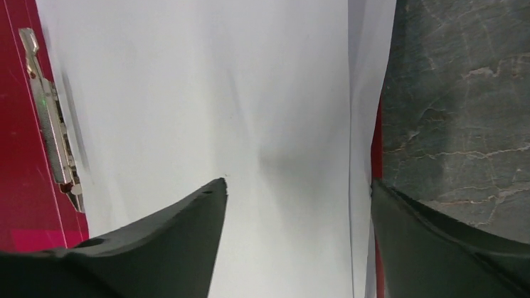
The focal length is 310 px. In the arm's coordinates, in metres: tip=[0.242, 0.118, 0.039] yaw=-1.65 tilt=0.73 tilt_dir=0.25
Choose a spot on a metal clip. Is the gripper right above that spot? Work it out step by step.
Metal clip: at (53, 129)
Going straight down, the gripper lands at: (313, 168)
Error right in the picture ≈ -0.173 m
Error up in the picture ≈ 0.020 m
Picture right, in the arm's axes = (cos(yaw), sin(yaw)) = (cos(-1.65), sin(-1.65)) = (-0.079, -0.997)
Picture up, in the arm's axes = (-sin(yaw), cos(yaw)) = (0.997, -0.079)
Move = error right · picture right + error up · picture up = -0.173 · (-0.079, -0.997) + 0.020 · (0.997, -0.079) = (0.034, 0.171) m
New position = tip + move = (0.242, 0.118) + (0.034, 0.171) = (0.276, 0.289) m
Length of the move = √(0.034² + 0.171²) = 0.174 m
Lined up (within 0.02 m)? 0.174 ≥ 0.02, so no
